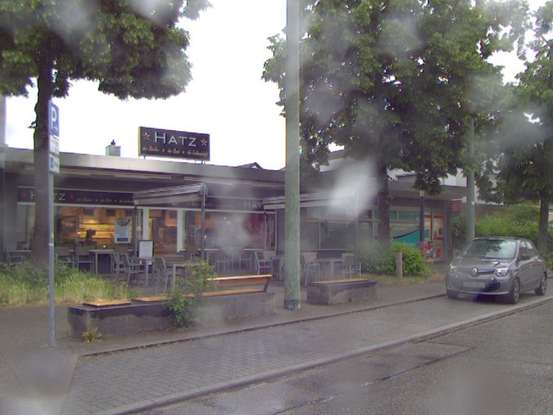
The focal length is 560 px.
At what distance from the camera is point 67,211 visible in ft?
82.4

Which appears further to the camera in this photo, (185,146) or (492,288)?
(185,146)

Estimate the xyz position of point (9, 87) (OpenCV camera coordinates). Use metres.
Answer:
(-5.32, -2.30, 11.11)

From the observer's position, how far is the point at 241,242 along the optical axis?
76.1ft

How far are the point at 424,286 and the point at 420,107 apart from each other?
6265 millimetres

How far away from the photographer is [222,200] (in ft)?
75.2

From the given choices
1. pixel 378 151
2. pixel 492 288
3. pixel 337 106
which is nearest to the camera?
pixel 492 288

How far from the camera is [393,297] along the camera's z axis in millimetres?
12975

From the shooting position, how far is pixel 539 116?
928 inches

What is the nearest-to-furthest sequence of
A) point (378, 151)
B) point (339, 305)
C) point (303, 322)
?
point (303, 322) < point (339, 305) < point (378, 151)

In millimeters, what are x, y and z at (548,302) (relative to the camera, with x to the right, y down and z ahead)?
(6240, 2097, 13073)

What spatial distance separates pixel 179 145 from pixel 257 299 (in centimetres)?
1143

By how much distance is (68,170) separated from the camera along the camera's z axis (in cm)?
1894

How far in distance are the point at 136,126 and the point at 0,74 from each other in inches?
347

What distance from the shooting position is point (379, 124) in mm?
20169

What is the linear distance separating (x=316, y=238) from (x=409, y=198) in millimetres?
6172

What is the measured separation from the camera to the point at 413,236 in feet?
81.2

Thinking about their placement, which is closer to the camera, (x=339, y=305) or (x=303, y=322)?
(x=303, y=322)

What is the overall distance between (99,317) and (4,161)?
38.2ft

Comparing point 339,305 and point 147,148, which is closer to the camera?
point 339,305

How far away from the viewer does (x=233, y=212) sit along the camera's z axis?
89.7 ft

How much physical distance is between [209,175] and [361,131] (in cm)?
580

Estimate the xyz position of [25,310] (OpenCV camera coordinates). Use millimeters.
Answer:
(-4627, 1821, 10155)
